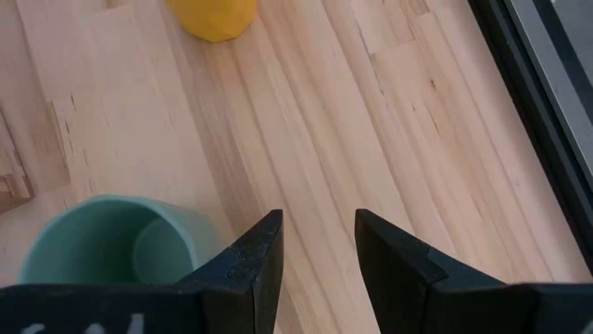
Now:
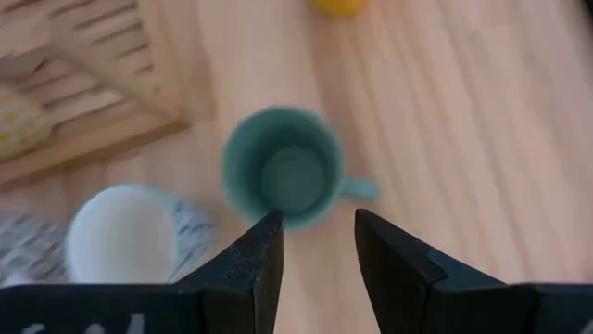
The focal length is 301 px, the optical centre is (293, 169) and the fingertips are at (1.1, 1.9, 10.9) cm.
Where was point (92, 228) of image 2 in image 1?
out of view
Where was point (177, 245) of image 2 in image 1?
out of view
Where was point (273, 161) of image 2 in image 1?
[140, 242]
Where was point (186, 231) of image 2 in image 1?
out of view
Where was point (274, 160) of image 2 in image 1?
[141, 241]
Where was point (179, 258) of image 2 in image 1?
out of view
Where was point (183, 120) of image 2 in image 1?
[20, 192]
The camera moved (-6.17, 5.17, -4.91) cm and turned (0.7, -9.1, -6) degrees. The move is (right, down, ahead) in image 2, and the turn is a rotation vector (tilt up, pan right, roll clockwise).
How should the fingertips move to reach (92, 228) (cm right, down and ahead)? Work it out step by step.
Match in image 1: out of view, so can't triangulate
Depth ≈ 21.2 cm
Right of the camera = (x − centre x) × depth / focal length = (92 − 293) × 21.2 / 301 = -14.2 cm
Down from the camera = (y − centre y) × depth / focal length = (228 − 169) × 21.2 / 301 = 4.2 cm
From the fingertips = (right, down, depth) − fingertips = (-14.2, 4.2, 21.2) − (1.1, 1.9, 10.9) = (-15.3, 2.3, 10.3) cm
Between the fingers? no
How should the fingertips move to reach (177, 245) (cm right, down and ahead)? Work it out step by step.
Match in image 1: out of view, so can't triangulate
Depth ≈ 20.8 cm
Right of the camera = (x − centre x) × depth / focal length = (177 − 293) × 20.8 / 301 = -8.0 cm
Down from the camera = (y − centre y) × depth / focal length = (245 − 169) × 20.8 / 301 = 5.3 cm
From the fingertips = (right, down, depth) − fingertips = (-8.0, 5.3, 20.8) − (1.1, 1.9, 10.9) = (-9.1, 3.4, 9.9) cm
Between the fingers? no
